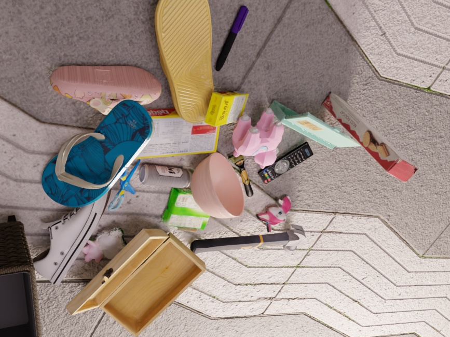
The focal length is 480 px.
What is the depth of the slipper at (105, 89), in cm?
86.4
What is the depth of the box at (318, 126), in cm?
106.0
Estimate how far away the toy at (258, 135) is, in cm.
104.7
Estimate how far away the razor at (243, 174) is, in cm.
113.2
